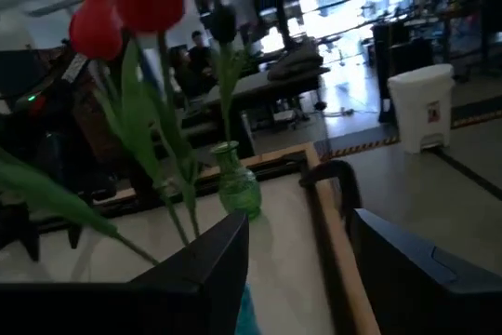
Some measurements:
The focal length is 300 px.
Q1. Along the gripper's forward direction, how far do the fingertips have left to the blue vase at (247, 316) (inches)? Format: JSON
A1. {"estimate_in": 4.3}

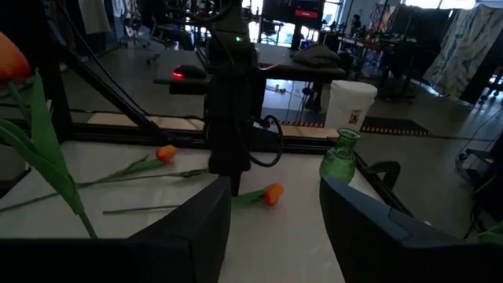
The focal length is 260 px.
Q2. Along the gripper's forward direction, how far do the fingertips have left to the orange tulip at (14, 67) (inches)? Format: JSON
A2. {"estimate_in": 3.5}

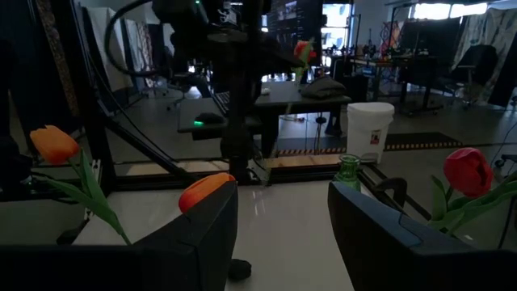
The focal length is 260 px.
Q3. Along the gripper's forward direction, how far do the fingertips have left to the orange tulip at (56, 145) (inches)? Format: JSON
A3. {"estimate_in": 6.9}

